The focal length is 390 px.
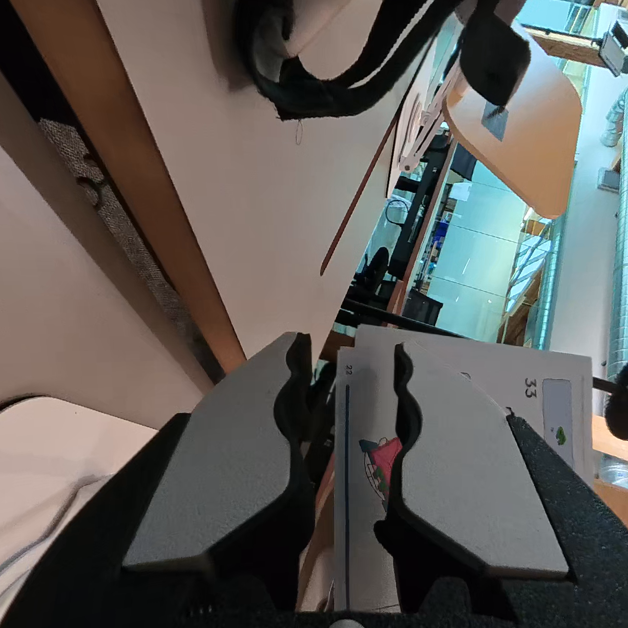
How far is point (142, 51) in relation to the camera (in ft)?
0.484

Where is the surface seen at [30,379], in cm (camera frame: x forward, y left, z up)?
(19.3, 13.0, -3.3)

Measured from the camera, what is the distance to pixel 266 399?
0.315 ft

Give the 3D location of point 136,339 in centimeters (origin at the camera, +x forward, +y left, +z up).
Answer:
(25.7, 10.9, -2.0)

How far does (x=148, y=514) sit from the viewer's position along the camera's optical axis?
6.7 centimetres

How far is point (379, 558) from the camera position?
0.404 ft

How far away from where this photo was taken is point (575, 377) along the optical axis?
16.5 centimetres

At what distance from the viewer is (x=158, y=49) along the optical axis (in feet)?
0.505

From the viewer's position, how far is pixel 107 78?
148 mm

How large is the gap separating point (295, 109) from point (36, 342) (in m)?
0.161

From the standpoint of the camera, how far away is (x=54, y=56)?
0.489 ft

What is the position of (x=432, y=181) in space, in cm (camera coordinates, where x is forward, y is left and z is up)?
(248.4, -73.7, 76.6)

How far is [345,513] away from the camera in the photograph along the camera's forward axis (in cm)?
12.5
